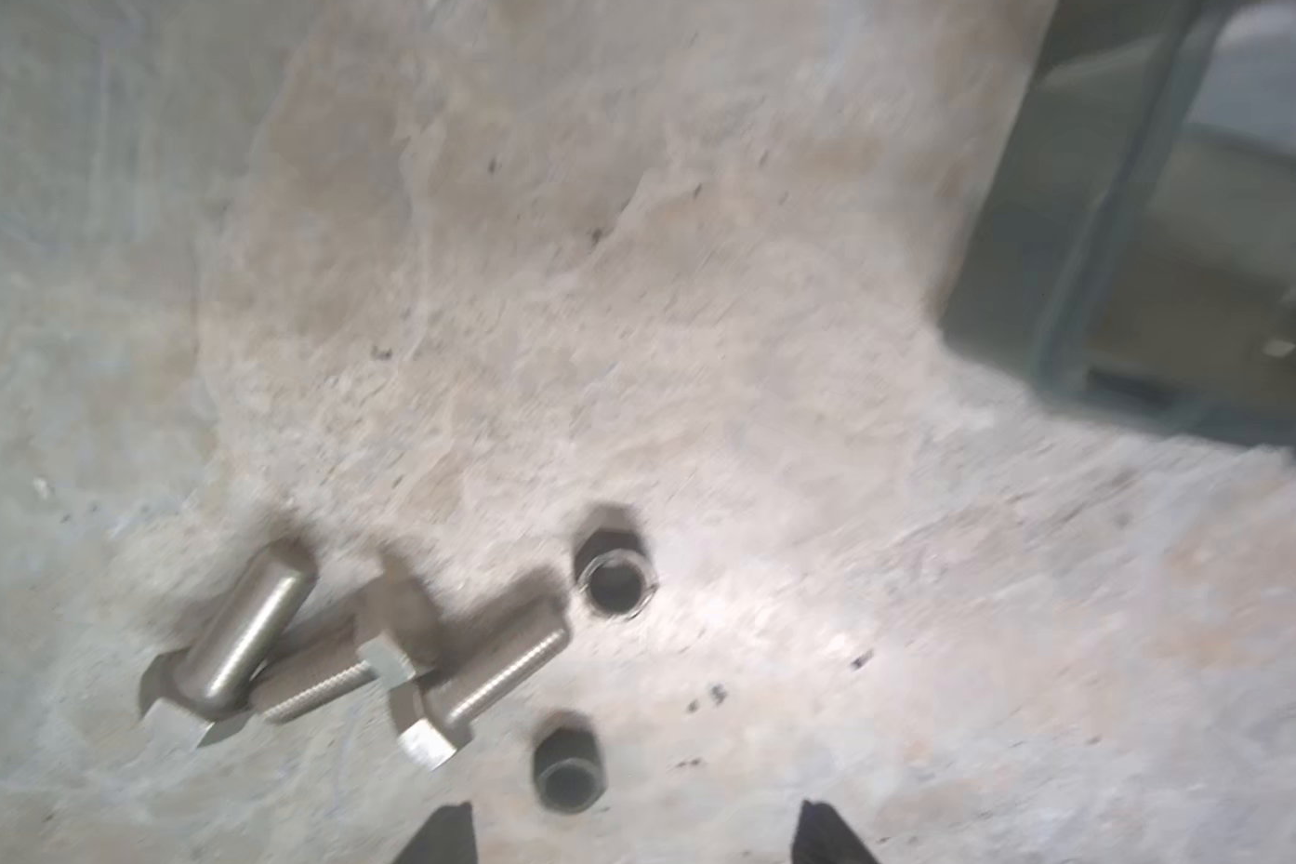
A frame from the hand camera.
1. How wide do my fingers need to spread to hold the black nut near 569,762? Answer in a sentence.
To grasp the black nut near 569,762, the gripper must open about 0.021 m.
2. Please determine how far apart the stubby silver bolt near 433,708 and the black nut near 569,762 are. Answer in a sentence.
The estimated distance from the black nut near 569,762 to the stubby silver bolt near 433,708 is 0.045 m.
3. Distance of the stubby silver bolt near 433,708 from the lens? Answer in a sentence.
Looking through the camera, the stubby silver bolt near 433,708 is about 0.167 m away.
